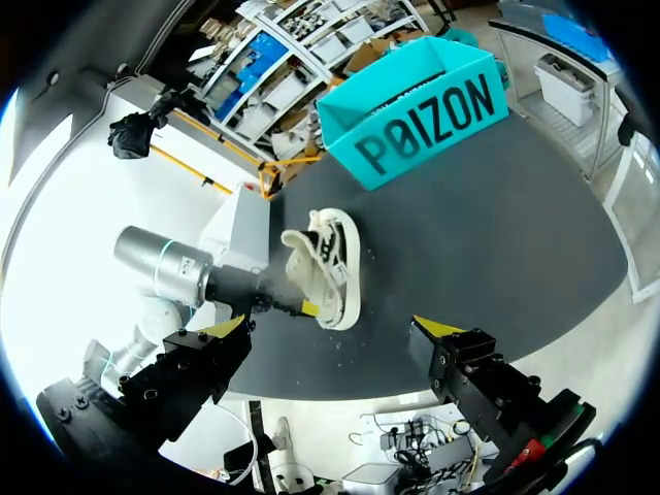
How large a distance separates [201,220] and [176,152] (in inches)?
34.50

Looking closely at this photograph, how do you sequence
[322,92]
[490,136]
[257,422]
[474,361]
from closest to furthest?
[474,361], [490,136], [257,422], [322,92]

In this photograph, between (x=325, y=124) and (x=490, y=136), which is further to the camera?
(x=325, y=124)

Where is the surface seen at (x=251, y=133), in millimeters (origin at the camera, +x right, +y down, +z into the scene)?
(-910, -1265, 2128)

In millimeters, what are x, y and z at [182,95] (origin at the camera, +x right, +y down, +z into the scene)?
(-1471, -1475, 1379)

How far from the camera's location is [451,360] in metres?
0.068

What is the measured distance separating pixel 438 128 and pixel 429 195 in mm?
138

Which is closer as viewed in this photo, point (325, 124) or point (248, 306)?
point (248, 306)

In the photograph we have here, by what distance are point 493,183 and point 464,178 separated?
0.059m

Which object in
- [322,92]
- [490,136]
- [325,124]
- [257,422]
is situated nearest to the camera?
[490,136]

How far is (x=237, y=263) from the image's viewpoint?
609 millimetres

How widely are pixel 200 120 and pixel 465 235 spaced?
2.334 meters

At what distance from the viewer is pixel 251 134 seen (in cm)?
213.7

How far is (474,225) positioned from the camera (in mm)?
300

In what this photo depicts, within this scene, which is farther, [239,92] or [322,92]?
[322,92]

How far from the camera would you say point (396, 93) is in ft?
1.659

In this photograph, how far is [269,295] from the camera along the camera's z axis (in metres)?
0.350

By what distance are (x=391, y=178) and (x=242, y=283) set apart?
1.193 feet

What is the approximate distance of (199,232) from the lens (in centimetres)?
176.9

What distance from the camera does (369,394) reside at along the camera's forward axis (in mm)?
303

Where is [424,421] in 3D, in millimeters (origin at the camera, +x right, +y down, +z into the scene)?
(408, 773, 657)

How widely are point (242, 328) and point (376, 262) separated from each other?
0.332 meters

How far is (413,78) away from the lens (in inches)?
18.03
